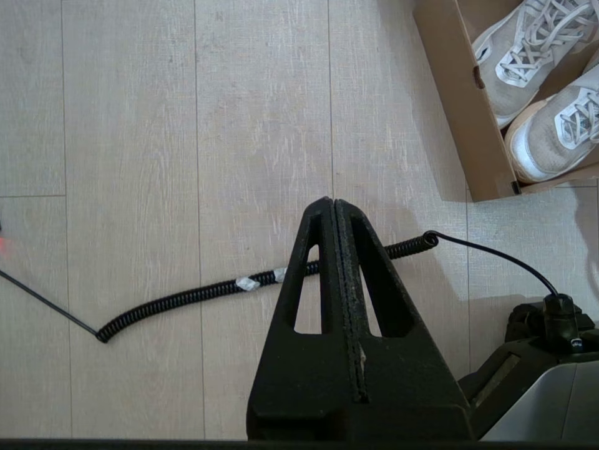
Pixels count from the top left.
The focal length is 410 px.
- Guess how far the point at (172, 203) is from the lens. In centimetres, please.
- Estimated at 62 cm.
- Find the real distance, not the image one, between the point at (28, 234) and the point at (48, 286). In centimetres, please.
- roughly 8 cm
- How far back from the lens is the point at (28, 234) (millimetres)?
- Close to 607 mm.
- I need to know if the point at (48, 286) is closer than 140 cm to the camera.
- yes
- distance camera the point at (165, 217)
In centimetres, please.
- Around 62 cm.
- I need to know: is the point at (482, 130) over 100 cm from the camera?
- no
